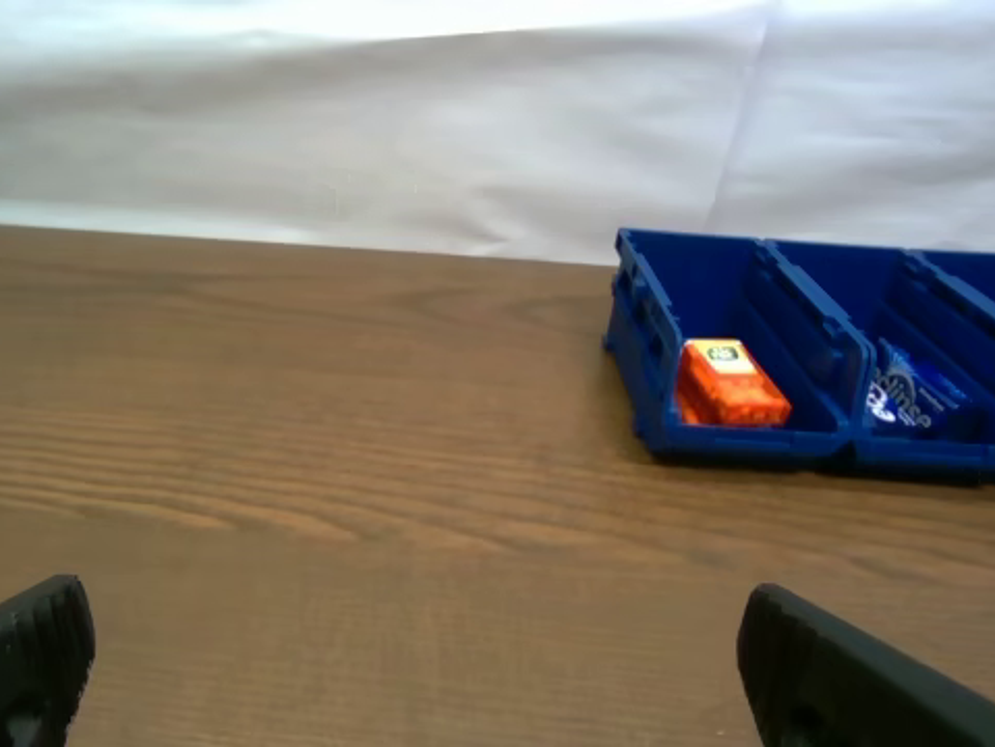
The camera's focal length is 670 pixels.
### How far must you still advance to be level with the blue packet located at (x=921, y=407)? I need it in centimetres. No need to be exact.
28cm

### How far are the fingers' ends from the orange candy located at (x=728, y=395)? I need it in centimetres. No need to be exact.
32cm

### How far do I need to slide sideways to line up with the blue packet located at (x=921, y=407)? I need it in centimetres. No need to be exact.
28cm to the right

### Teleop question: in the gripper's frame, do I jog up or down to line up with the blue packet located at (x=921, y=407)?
down

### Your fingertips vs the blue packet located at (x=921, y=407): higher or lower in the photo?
lower

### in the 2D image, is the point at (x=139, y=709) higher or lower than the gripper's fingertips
lower

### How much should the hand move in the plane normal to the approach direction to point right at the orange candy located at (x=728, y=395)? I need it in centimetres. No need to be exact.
16cm to the right, then 10cm down

